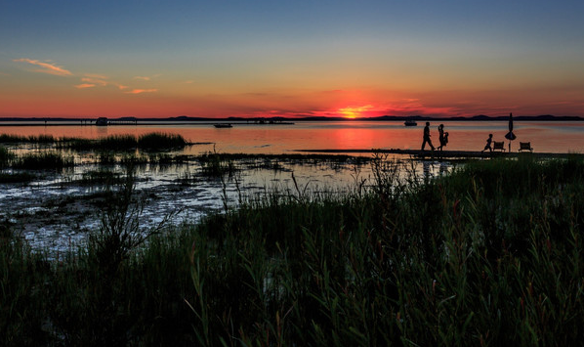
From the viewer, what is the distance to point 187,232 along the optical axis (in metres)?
7.06

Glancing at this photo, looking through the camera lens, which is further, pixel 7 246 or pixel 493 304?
pixel 7 246

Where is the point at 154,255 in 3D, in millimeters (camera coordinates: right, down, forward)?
(-1851, 1106, 5016)

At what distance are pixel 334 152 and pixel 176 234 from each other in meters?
29.3

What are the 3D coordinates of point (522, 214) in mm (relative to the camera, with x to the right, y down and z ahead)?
(3997, 710, 6426)

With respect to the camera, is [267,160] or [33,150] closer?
[267,160]

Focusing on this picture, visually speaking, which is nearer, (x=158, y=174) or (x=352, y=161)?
(x=158, y=174)

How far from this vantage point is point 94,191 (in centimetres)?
1472

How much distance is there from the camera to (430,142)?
29139 millimetres

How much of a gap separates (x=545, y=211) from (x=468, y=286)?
0.70 metres

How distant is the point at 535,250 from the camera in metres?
2.32

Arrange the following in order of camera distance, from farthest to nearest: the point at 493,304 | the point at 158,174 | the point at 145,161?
the point at 145,161 → the point at 158,174 → the point at 493,304

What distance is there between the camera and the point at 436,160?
27.9 meters

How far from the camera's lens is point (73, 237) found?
8.28m

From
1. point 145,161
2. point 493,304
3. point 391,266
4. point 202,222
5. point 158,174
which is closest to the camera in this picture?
point 493,304

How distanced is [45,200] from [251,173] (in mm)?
9952

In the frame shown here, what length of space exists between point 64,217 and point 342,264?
374 inches

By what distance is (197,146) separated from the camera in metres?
44.4

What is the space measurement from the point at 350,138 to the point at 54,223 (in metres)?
63.6

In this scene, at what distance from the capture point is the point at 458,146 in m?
47.0

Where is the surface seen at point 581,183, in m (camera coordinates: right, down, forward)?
(7.26, 0.24, 9.30)

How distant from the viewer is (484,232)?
4084 mm

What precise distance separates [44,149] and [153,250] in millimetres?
36061
